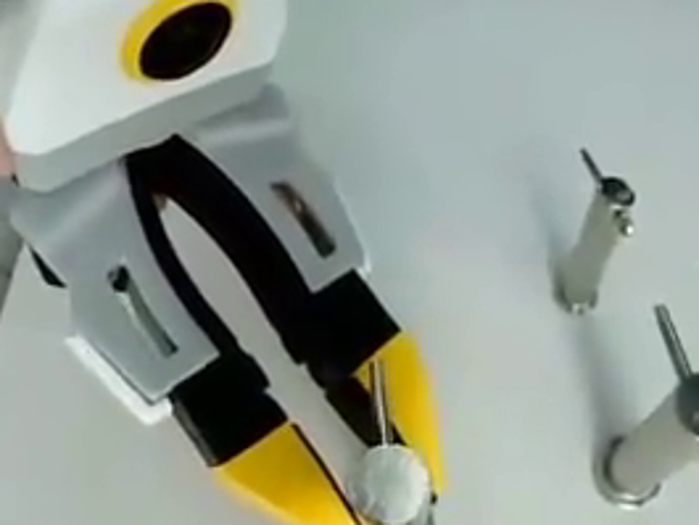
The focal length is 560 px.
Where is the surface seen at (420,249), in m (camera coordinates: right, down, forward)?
(0.031, -0.006, 0.240)

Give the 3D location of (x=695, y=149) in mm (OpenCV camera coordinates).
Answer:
(193, -66, 267)

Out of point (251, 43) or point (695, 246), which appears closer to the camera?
point (251, 43)

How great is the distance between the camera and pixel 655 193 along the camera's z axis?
24.9 centimetres

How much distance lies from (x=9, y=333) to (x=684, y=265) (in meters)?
0.317

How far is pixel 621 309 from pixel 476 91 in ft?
0.510

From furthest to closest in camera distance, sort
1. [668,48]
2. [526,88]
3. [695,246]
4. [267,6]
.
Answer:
[668,48] → [526,88] → [695,246] → [267,6]

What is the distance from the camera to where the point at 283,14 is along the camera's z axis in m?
0.127

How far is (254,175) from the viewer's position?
6.16 inches

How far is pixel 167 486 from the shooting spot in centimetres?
18.5

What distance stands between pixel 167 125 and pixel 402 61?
8.80 inches

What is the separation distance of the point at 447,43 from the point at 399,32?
0.034m

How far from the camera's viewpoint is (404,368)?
6.04 inches

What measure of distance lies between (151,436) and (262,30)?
15.1 centimetres

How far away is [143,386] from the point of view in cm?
12.5

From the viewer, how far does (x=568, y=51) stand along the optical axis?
0.328 metres

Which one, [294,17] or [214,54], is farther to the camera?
[294,17]

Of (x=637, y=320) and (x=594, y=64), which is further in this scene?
(x=594, y=64)

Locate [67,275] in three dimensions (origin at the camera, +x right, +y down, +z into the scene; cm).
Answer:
(-7.0, 0.3, 12.6)

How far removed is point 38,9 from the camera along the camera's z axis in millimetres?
84

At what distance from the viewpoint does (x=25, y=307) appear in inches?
9.48

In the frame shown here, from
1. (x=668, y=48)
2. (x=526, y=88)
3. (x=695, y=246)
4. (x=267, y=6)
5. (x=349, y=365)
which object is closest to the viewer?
(x=267, y=6)

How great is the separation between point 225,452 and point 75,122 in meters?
0.084
